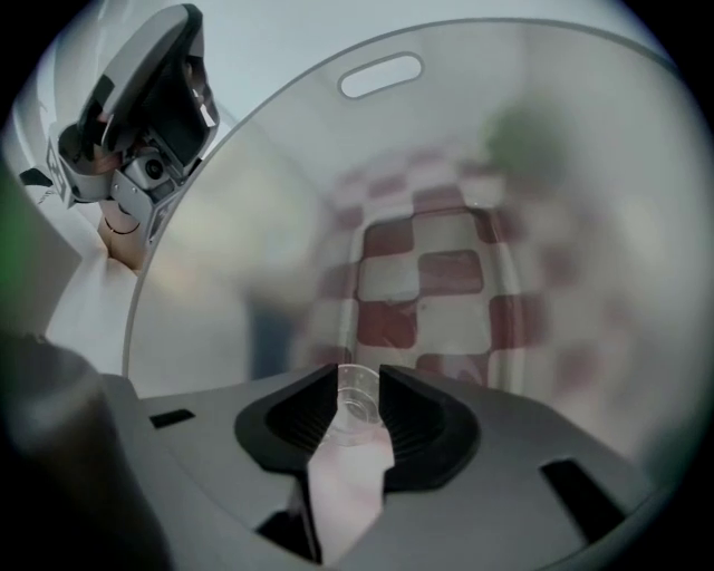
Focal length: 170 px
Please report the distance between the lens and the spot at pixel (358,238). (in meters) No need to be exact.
Approx. 0.30 meters.
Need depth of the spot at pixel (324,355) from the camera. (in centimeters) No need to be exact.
Approx. 25 centimeters.
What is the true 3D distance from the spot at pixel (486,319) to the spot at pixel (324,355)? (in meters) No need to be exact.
Approx. 0.23 meters.
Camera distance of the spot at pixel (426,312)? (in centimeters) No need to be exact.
Approx. 21 centimeters.
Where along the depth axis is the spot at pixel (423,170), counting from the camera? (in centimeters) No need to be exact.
Approx. 28 centimeters.
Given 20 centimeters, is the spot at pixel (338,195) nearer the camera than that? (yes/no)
No.
